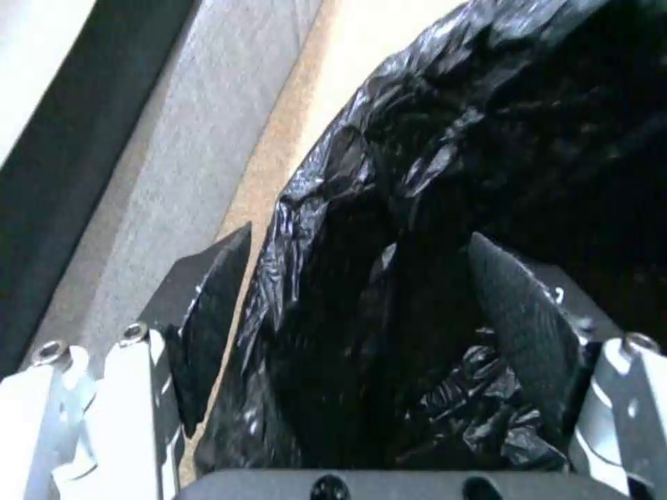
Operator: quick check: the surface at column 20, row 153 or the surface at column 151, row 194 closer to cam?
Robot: the surface at column 20, row 153
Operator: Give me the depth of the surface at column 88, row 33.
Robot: 21.2cm
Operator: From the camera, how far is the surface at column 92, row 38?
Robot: 21.5cm
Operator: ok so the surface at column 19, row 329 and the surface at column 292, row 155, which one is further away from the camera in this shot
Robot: the surface at column 292, row 155
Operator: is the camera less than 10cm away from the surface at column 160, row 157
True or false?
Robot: false
